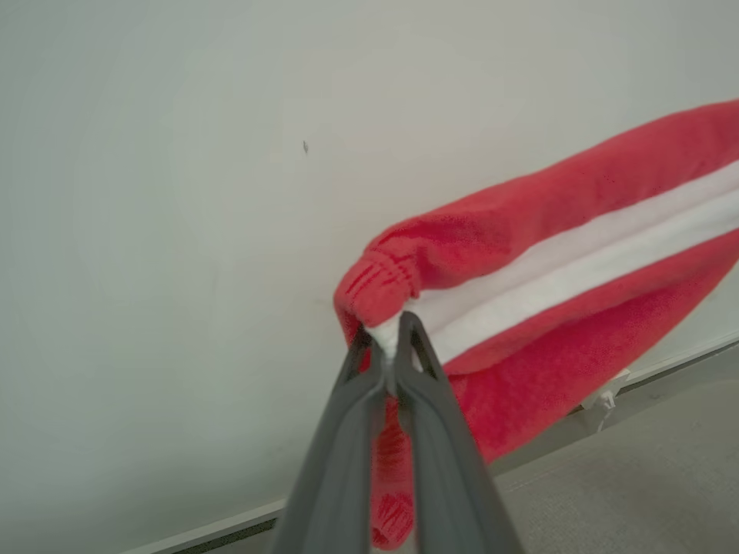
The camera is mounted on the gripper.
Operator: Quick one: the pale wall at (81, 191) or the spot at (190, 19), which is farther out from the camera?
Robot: pale wall at (81, 191)
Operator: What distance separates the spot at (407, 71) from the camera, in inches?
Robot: 8.4
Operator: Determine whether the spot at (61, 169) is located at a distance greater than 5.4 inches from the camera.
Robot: Yes.
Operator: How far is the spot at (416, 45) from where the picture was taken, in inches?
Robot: 8.2
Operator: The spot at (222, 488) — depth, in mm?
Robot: 392
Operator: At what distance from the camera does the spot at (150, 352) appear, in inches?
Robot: 11.0
